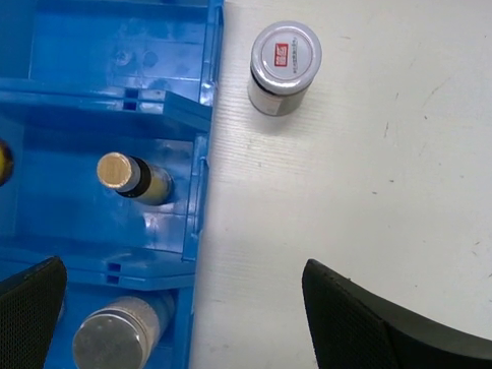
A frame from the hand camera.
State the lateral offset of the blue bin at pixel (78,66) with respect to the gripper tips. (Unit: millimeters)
Left: 136 mm.
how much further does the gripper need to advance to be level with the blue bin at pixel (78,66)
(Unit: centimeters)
35 cm.
